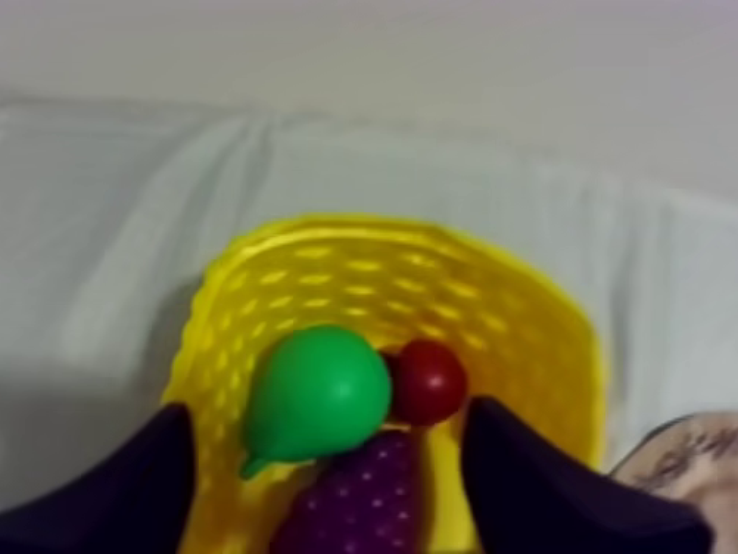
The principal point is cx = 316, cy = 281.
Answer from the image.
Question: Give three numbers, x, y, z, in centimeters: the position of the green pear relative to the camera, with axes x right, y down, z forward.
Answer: (0.0, 5.8, 28.9)

